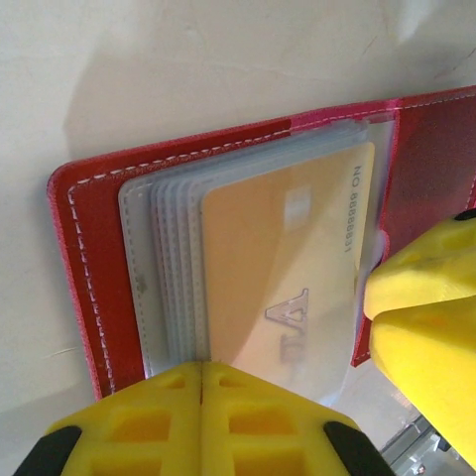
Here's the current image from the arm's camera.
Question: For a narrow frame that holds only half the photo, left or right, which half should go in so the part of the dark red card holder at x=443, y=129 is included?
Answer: right

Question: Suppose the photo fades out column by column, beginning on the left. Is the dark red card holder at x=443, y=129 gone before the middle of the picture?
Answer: no

